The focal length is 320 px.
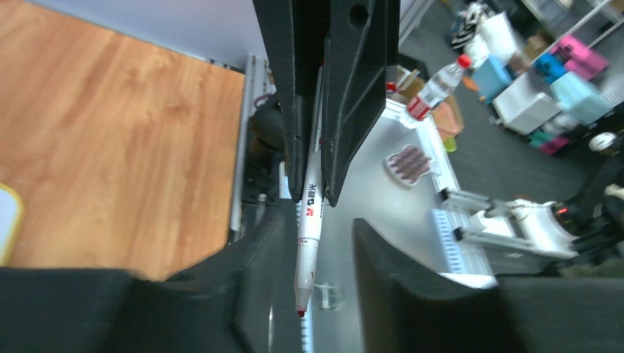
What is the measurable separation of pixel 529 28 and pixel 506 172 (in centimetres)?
236.4

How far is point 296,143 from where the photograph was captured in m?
0.143

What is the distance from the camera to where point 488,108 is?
3.561 meters

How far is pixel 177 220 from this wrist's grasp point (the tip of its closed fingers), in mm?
384

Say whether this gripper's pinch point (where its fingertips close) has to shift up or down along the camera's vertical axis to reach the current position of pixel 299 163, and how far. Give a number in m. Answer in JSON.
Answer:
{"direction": "up", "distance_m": 0.026}

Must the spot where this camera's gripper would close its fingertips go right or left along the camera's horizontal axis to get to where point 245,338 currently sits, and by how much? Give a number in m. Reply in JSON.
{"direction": "left", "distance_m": 0.017}

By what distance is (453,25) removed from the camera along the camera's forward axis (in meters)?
4.181

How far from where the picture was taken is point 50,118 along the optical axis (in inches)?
18.39

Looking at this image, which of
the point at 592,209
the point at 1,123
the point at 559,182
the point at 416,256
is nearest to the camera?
the point at 1,123

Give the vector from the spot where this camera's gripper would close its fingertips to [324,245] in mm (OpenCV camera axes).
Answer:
(14, 97, 413)

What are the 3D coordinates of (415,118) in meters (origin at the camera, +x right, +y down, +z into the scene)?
(0.271, -0.171, 0.880)

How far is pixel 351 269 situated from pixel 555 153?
416.1 centimetres

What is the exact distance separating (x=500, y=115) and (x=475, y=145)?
35.97 inches

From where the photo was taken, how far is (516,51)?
3.735 metres

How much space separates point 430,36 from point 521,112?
4.710ft

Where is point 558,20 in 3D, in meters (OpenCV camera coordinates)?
(2.810, -1.859, 3.653)

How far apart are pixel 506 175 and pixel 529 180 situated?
0.355 meters

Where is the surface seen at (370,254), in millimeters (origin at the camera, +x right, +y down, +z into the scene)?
(16, 22, 94)

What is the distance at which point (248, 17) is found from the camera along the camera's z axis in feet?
2.276

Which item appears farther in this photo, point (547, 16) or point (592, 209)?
point (547, 16)

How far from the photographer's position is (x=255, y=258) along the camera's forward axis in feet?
0.291

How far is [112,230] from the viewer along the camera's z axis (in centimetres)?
42.2

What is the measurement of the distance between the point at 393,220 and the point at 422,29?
3896 mm

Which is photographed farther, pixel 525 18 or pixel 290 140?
pixel 525 18

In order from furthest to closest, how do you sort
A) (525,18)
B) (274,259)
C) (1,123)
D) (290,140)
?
1. (525,18)
2. (1,123)
3. (290,140)
4. (274,259)

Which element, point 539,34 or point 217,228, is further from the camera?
point 539,34

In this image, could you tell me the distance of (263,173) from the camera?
57.8cm
